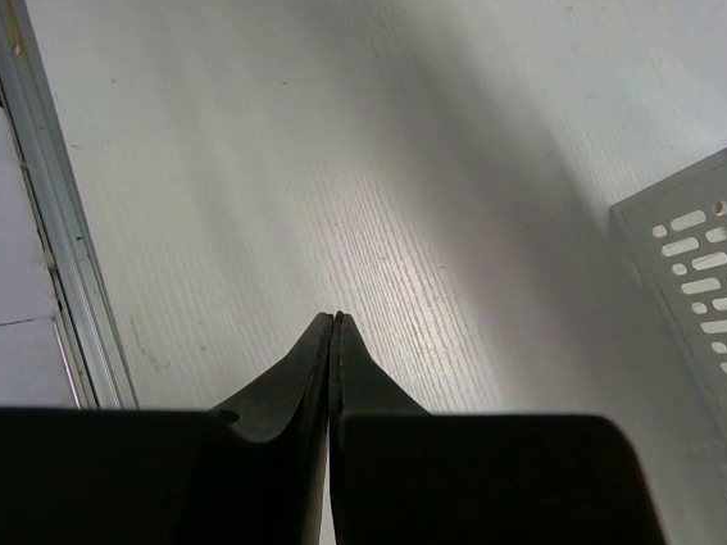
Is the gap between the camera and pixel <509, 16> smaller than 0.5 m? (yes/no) Yes
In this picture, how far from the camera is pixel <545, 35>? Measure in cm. 33.9
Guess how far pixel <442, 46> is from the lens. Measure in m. 0.328
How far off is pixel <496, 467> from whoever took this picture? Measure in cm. 3.2
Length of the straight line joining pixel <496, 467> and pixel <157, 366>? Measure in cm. 27.0
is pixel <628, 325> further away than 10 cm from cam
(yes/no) Yes
